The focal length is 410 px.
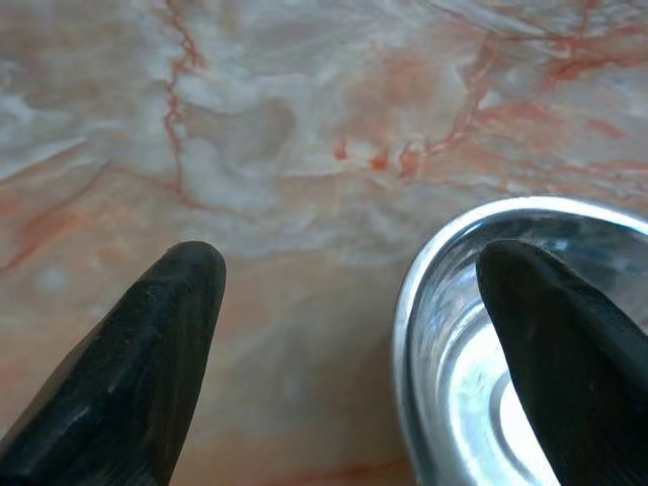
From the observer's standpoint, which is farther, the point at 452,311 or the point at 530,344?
the point at 452,311

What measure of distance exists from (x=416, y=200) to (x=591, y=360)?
0.533ft

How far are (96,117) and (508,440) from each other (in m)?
0.26

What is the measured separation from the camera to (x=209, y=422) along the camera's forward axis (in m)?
0.14

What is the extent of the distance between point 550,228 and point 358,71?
194 mm

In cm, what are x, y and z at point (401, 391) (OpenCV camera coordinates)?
(2.0, 4.0, 11.0)

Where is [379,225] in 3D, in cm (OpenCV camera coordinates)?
(2.7, -0.9, 20.7)

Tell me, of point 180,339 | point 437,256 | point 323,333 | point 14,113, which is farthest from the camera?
point 14,113

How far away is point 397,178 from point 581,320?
169 mm

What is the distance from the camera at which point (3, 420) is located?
0.463ft

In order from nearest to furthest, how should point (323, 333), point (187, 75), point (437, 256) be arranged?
point (437, 256) < point (323, 333) < point (187, 75)

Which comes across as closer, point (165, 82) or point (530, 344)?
point (530, 344)

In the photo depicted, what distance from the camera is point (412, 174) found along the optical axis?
0.765 feet

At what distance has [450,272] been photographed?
0.499ft

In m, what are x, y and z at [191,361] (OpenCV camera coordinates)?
(-0.026, 0.023, 0.080)

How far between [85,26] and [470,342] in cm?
33.7

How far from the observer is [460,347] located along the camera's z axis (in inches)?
6.52

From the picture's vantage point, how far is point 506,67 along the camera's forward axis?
1.063ft

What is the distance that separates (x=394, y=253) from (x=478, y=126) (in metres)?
0.13

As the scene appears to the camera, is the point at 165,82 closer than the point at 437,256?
No

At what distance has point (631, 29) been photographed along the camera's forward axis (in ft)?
1.31

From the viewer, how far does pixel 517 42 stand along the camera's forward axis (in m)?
0.35

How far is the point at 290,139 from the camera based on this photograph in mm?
242
